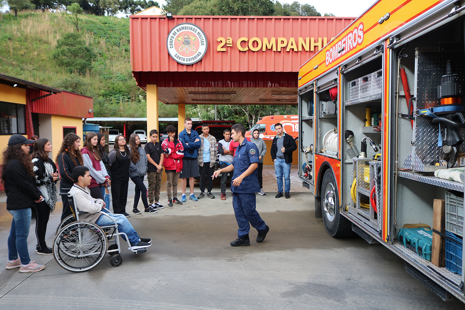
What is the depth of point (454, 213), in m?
2.725
